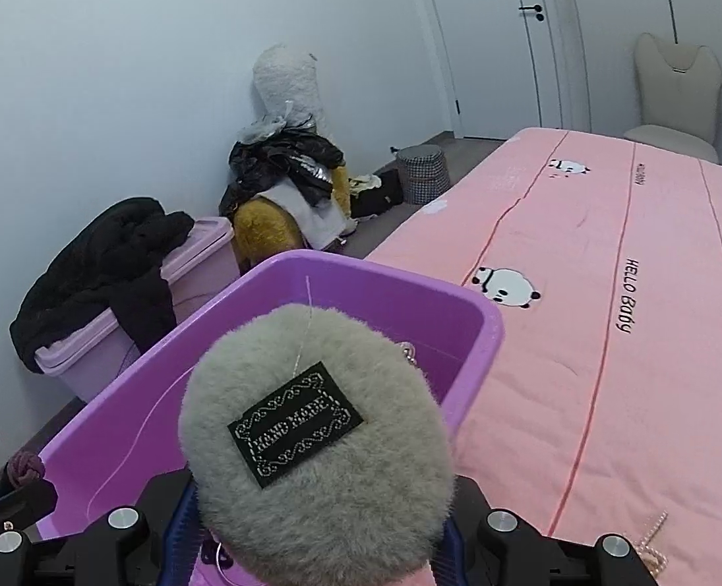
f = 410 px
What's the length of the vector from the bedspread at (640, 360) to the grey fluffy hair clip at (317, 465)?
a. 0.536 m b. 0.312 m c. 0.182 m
a
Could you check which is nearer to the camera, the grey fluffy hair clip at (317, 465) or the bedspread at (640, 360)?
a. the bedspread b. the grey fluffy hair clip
b
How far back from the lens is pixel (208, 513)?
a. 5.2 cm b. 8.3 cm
b
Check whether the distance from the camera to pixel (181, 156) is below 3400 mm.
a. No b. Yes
b
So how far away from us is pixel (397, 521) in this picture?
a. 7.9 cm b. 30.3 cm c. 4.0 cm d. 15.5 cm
a
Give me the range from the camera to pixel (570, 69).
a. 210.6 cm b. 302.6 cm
a
